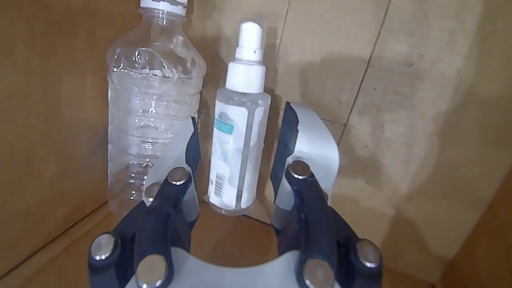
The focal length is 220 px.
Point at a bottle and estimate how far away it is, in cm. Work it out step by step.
Location: (155, 70)
Edges: (108, 95), (199, 94)
Size in the image = sqrt((199 - 108)^2 + (95 - 94)^2) = 91 px
Actual size: about 6.0 cm
Depth = focal length * actual size / size in the image = 220 * 6.0 / 91 = 14.5 cm
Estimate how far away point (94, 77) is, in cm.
15.3
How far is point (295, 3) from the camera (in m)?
0.15
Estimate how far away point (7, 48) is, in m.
0.10
